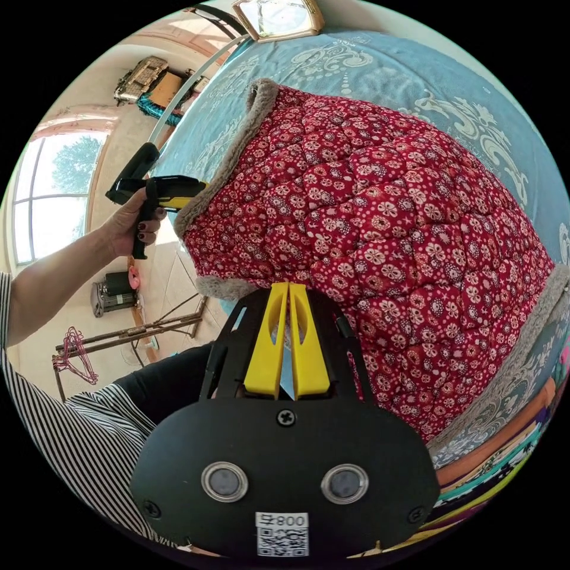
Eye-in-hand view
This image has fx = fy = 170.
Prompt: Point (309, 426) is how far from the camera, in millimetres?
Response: Approx. 42 mm

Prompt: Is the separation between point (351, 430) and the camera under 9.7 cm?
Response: Yes

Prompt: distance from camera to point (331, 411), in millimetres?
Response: Approx. 45 mm

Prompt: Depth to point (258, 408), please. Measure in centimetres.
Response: Approx. 4.6 cm

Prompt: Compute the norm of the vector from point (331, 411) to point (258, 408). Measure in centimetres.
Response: Approx. 2.4 cm

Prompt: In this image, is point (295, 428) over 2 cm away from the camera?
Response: Yes

